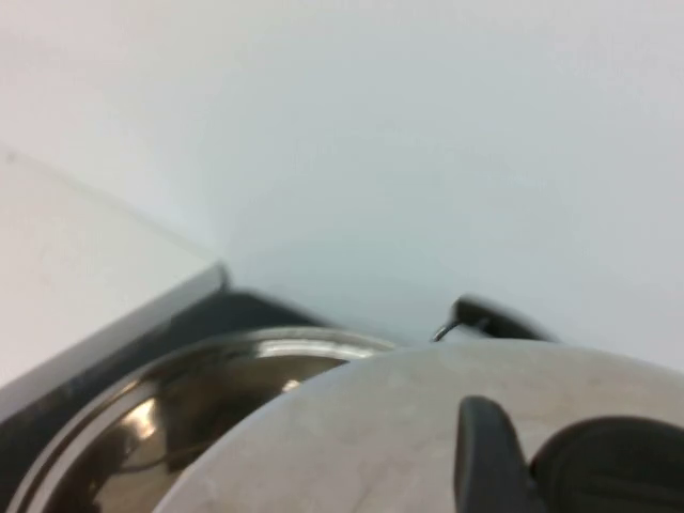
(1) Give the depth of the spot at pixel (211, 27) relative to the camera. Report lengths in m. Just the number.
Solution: 0.55
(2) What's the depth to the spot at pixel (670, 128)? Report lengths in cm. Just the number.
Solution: 35
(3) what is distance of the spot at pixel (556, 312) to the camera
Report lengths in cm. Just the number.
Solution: 46
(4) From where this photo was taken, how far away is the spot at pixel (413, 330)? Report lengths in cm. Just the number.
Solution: 57
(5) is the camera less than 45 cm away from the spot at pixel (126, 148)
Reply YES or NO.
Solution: NO
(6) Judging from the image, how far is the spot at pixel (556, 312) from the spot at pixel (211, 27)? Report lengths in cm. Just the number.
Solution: 36
